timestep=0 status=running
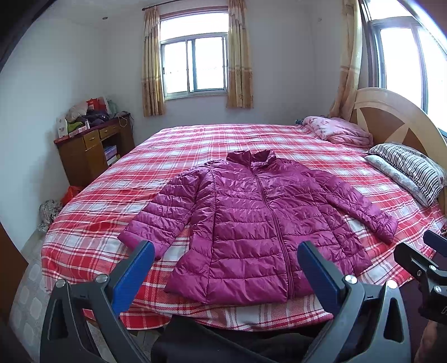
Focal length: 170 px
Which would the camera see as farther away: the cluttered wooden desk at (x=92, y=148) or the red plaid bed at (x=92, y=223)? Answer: cluttered wooden desk
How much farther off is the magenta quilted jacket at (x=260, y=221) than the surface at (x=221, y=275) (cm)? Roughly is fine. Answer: 10
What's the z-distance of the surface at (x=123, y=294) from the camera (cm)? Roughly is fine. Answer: 6
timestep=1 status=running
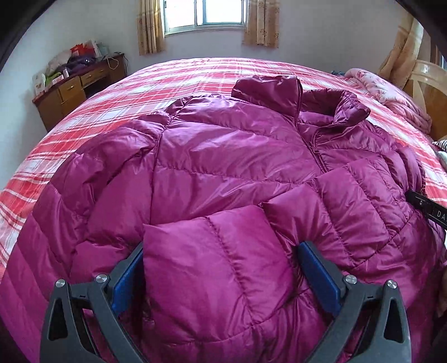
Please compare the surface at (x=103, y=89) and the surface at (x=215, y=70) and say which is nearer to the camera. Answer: surface at (x=215, y=70)
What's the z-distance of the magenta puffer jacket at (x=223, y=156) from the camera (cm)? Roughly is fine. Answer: 13
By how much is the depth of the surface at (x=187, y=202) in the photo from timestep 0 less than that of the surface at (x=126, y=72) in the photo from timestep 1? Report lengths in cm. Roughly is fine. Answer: 109
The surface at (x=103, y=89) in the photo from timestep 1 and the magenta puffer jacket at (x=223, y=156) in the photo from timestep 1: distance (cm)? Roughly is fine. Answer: 228
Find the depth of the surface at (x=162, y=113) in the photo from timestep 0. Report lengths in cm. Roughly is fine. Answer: 220
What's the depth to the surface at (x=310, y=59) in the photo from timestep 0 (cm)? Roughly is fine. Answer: 174
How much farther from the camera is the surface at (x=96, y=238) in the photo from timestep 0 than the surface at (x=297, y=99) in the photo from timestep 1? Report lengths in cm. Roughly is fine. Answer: 16
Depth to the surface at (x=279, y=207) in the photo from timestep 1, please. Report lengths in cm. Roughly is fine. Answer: 11
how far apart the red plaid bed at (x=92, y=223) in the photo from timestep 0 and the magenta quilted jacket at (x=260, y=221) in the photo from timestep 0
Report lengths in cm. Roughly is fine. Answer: 49
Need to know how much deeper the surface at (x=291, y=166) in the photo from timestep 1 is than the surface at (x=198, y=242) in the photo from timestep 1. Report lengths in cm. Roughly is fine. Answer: 6
